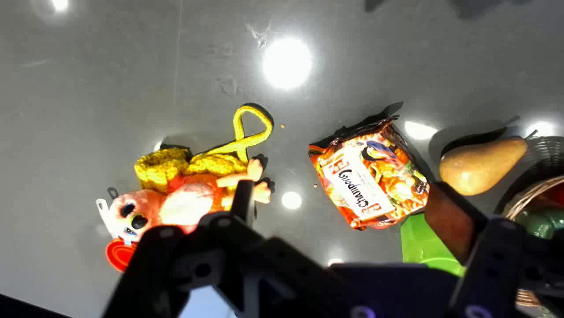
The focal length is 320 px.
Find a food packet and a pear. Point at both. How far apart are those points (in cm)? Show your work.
Food packet: pixel (375, 184), depth ≈ 46.3 cm
Pear: pixel (474, 166), depth ≈ 40.4 cm
Offset in the image plane ≈ 11.1 cm
Depth offset = 46.3 - 40.4 = 5.9 cm
Straight-line distance = √(offset in the image plane² + depth offset²) = √(11.1² + 5.9²) = 12.6 cm
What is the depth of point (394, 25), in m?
0.40
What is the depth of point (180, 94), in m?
0.50
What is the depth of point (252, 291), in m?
0.10
